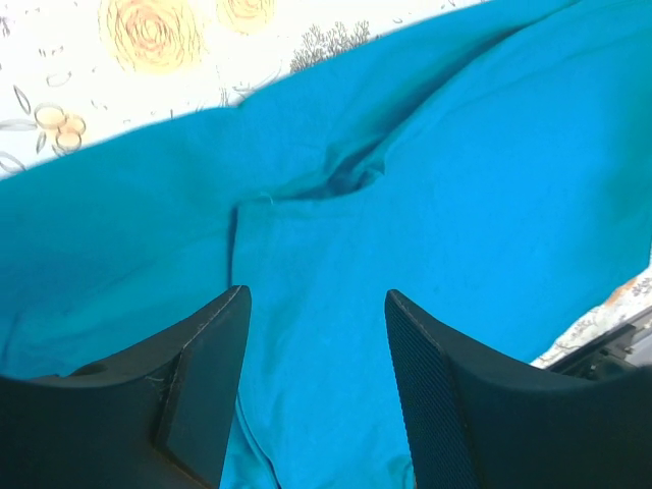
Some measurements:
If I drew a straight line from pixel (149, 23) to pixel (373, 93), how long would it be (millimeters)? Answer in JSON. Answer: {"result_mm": 109}
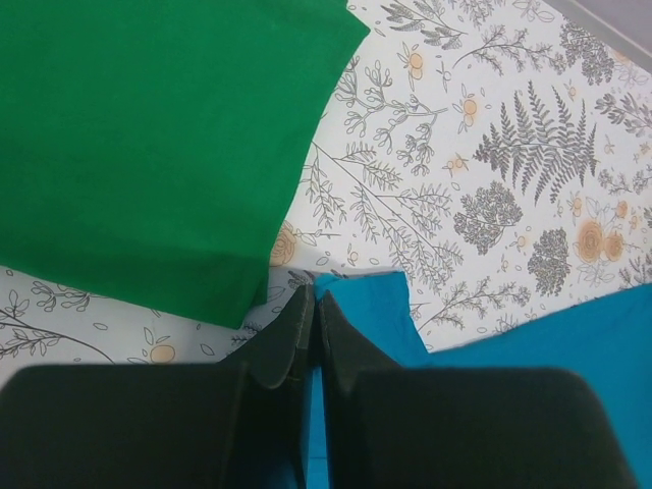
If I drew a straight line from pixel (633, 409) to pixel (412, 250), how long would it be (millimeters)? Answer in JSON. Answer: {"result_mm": 371}
